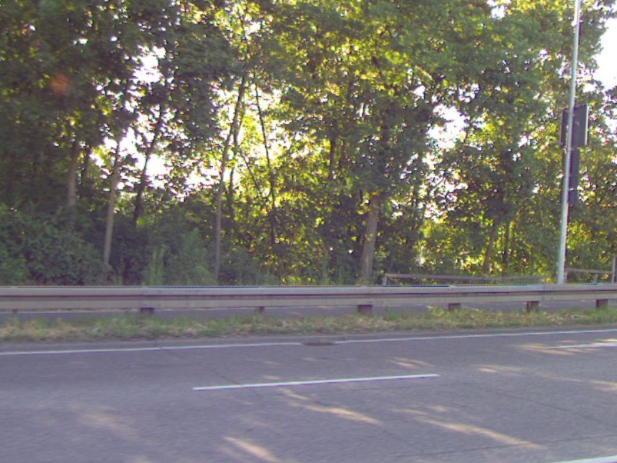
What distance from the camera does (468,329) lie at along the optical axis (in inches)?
538

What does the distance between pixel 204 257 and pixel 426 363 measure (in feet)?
23.1

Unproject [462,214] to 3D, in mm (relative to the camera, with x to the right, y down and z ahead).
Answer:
(4198, -432, 20998)

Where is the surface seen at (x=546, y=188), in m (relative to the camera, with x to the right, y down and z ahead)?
(6.62, -1.14, 21.52)

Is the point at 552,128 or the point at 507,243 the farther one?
the point at 507,243

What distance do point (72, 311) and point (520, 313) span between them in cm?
841

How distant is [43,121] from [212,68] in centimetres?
341

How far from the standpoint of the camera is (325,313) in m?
13.1

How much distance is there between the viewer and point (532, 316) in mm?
14672

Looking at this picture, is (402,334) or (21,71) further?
(402,334)

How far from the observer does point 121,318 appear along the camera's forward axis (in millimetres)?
11376

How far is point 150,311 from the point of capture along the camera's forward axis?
469 inches

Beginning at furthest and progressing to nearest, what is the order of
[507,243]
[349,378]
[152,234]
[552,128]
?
[507,243]
[552,128]
[152,234]
[349,378]

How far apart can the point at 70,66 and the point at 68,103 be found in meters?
0.69

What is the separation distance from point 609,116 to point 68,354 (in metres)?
21.2

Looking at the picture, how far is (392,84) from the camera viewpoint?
17138 mm

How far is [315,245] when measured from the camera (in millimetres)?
18912

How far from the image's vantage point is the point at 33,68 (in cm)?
1229

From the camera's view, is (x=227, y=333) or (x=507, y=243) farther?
(x=507, y=243)

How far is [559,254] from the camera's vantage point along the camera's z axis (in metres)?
20.9

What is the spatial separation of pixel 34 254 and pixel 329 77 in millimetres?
7888

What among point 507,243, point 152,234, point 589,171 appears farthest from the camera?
point 507,243

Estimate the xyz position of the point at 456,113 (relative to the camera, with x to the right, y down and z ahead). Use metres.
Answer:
(3.73, -2.88, 19.59)
